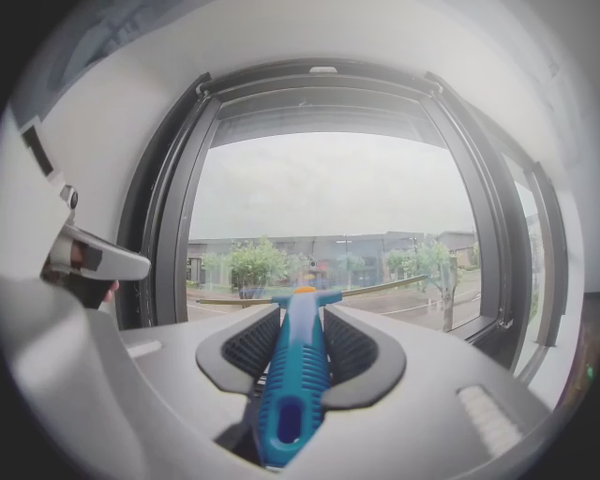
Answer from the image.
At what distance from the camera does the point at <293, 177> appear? 35.3cm
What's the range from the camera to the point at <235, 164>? 34.5cm
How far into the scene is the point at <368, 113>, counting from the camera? 37.8cm
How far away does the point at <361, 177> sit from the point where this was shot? 34.6cm
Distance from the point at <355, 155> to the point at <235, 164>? 33.2cm
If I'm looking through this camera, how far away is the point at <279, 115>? 35.7cm
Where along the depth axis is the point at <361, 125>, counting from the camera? 35.7cm
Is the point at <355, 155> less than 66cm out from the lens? Yes
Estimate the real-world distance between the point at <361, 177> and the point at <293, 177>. 17.9cm
